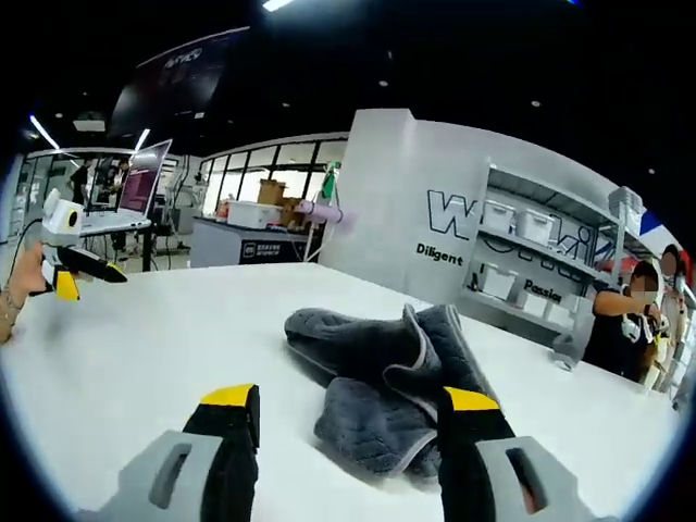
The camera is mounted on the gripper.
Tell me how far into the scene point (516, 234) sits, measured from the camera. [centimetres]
170.6 centimetres.
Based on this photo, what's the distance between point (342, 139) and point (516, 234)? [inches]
125.9 inches.
